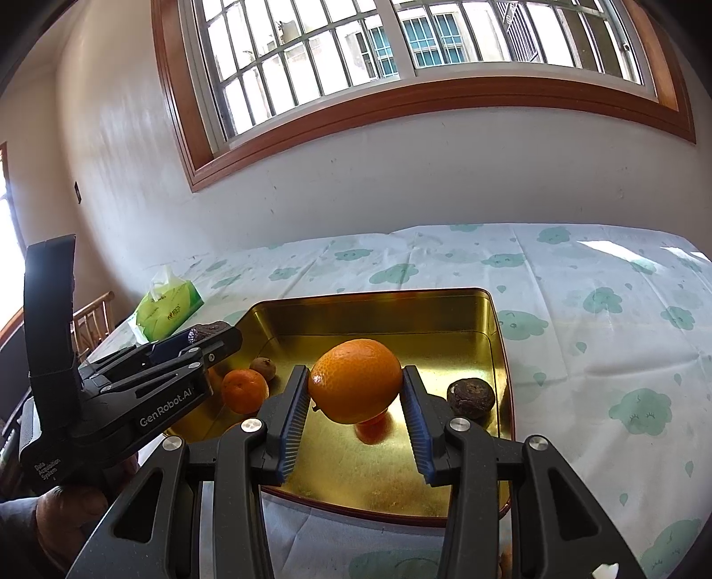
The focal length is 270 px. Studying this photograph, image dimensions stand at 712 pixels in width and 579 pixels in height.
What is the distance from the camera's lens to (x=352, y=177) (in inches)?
23.18

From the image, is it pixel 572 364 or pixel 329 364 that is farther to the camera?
pixel 572 364

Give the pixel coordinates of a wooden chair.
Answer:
[91,323]

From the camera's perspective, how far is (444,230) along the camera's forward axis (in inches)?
17.32

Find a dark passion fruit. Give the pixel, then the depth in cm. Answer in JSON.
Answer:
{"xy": [471, 397], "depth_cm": 15.6}

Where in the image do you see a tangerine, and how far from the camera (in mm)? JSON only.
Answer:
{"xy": [245, 390], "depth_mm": 203}

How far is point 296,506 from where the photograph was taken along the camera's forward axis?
0.458ft

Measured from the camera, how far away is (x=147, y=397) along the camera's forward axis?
9.1cm

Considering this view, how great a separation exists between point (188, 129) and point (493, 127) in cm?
91.3

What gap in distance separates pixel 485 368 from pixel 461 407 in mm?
59

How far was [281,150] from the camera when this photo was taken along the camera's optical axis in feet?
1.962

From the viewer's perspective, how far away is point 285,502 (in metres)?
0.143

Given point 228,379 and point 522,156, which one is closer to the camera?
point 228,379

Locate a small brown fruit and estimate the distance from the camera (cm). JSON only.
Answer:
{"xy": [264, 368], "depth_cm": 23.7}

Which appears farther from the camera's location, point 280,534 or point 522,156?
point 522,156

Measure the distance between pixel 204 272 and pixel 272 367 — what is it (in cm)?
50.5

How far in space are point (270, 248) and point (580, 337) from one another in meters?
0.602

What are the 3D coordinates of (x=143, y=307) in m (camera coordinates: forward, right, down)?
(0.365, -0.362, 0.006)

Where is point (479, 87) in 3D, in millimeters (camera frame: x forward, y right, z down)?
(362, 239, -416)

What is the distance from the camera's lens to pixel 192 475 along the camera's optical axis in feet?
0.192

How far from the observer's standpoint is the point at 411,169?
529 mm

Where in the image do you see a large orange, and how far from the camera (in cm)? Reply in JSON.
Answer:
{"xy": [355, 379], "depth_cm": 10.0}
